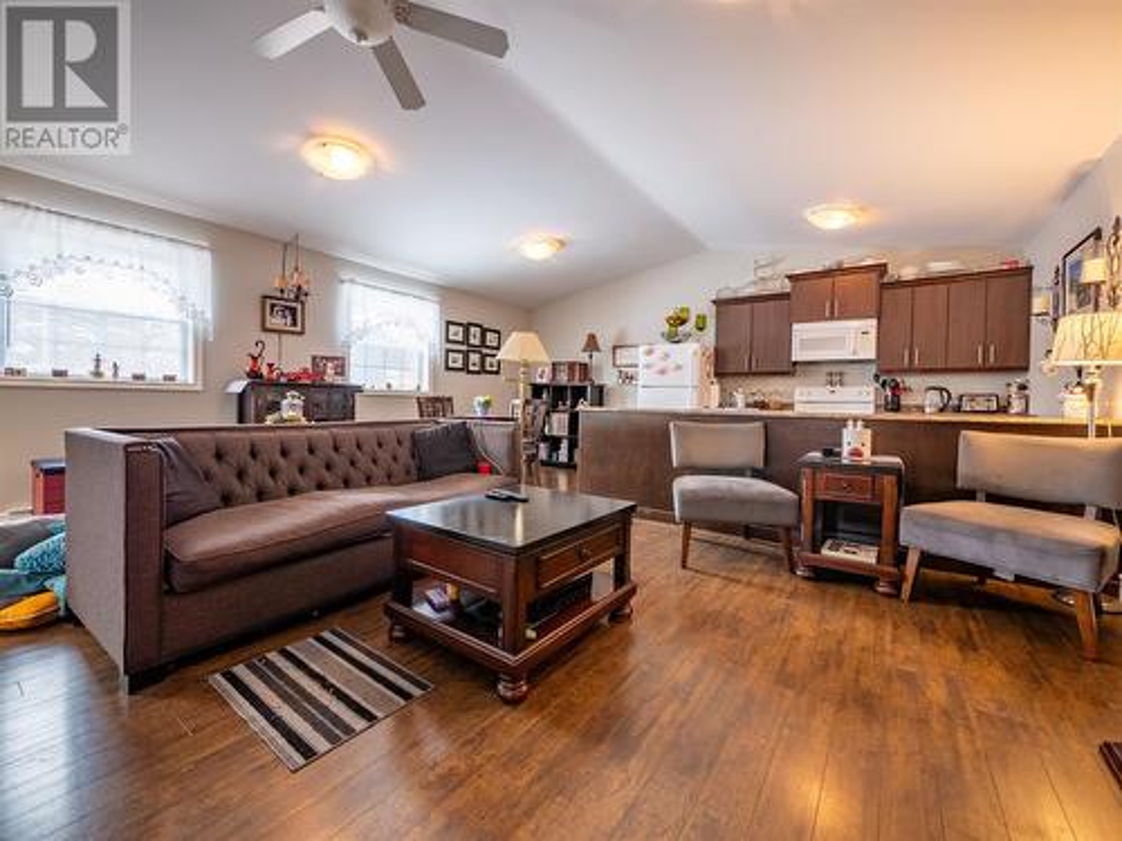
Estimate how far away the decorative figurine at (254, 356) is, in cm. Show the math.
Edges: (257, 339), (254, 379)
Real size ≈ 33.7 cm
Size in the image = sqrt((257 - 254)^2 + (379 - 339)^2) = 40 px
Focal length ≈ 490 px
Distance = focal length * real size / size in the image = 490 * 33.7 / 40 = 412.8 cm
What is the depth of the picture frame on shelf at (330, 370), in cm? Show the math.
Edges: (310, 368), (347, 368)
Real size ≈ 34.4 cm
Size in the image = 347 - 310 = 37 px
Distance = focal length * real size / size in the image = 490 * 34.4 / 37 = 455.6 cm
